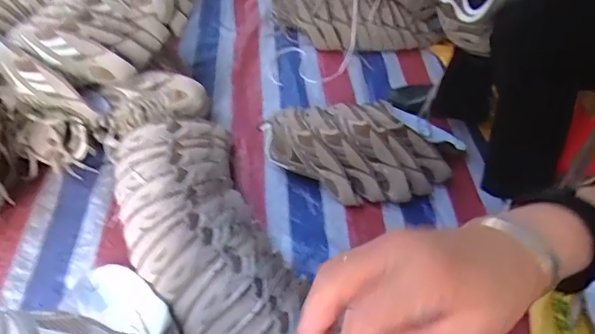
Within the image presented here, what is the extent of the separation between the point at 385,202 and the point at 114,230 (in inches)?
21.66

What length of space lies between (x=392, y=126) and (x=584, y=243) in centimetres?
70.3

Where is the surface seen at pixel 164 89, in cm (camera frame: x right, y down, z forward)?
(-28.8, -16.8, 102.2)

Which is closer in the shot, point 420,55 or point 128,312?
point 128,312

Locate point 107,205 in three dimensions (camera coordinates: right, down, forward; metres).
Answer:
(-0.377, 0.077, 0.936)

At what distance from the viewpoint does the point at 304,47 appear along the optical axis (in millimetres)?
1413

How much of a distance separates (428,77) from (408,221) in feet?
2.009

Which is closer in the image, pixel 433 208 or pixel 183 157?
pixel 183 157

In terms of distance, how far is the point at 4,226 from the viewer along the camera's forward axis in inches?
36.07

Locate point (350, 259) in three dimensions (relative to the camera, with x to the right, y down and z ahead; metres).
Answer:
(0.030, 0.051, 0.261)

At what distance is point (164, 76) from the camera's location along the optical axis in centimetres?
103.0

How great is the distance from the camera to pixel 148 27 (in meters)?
0.993

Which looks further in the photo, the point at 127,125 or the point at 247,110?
the point at 247,110

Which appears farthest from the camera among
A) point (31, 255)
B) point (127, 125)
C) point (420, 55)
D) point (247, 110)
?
point (420, 55)

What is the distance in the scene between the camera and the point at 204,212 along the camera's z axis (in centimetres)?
82.1

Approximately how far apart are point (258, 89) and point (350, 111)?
38.1 cm

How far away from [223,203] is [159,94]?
31.0 centimetres

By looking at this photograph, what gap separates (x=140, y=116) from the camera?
3.210 ft

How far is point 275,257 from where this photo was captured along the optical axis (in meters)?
0.798

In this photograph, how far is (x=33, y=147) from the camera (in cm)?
93.4

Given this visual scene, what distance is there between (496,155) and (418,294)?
3.535ft

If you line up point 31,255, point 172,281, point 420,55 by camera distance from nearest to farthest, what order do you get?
point 172,281 < point 31,255 < point 420,55

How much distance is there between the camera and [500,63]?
3.050 ft
